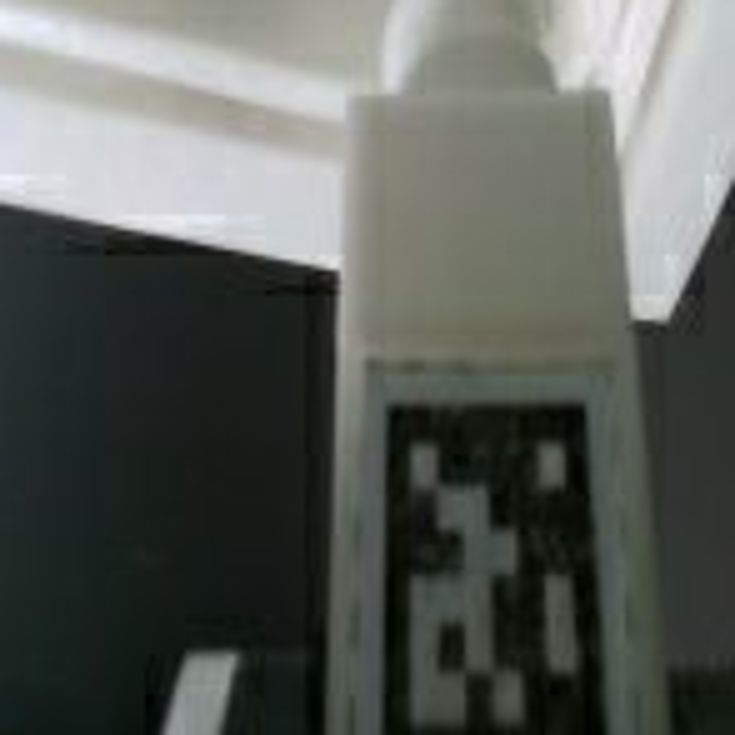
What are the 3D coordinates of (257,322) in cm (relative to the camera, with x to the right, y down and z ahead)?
(-3.5, -0.8, 25.6)

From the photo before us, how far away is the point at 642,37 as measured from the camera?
0.538 ft

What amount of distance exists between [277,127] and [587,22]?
0.07 metres

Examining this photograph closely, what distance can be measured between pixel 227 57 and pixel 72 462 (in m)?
0.16

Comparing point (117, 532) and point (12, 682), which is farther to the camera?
point (12, 682)

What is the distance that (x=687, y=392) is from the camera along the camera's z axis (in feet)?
0.88

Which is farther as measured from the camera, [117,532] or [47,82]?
[117,532]

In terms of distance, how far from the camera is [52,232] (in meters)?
0.24

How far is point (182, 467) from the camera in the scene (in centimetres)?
29.9

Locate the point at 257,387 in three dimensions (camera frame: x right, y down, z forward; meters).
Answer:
(-0.037, 0.004, 0.273)

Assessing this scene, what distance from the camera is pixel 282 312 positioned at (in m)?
0.25

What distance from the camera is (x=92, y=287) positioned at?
9.82 inches

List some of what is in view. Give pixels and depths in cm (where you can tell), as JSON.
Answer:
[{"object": "leg", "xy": [492, 337]}, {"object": "tray", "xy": [167, 12], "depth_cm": 17.1}]

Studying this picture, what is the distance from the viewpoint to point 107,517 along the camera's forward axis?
1.044 feet

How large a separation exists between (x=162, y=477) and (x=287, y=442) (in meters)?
0.05

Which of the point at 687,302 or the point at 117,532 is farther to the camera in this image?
the point at 117,532

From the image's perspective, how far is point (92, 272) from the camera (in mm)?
246
